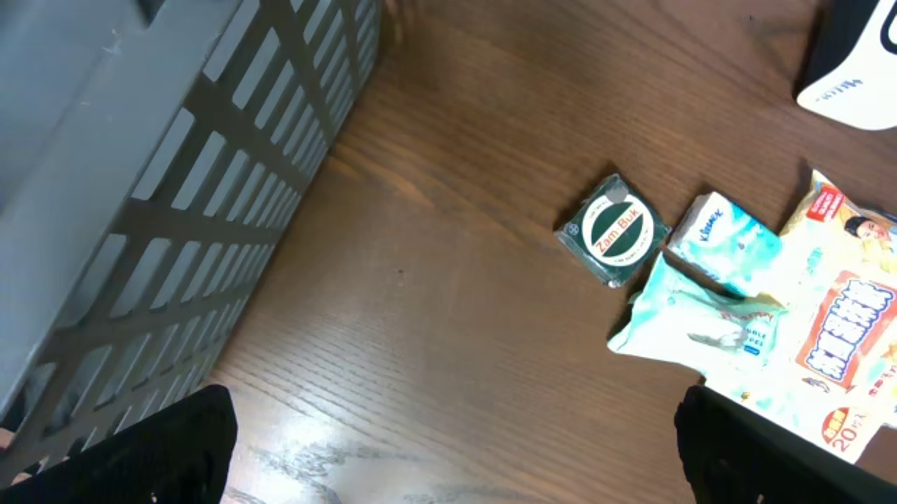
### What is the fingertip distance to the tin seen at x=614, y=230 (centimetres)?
28.0

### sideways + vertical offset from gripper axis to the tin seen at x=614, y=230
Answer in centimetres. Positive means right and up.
[12.2, -6.3]

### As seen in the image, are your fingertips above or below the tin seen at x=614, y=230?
below

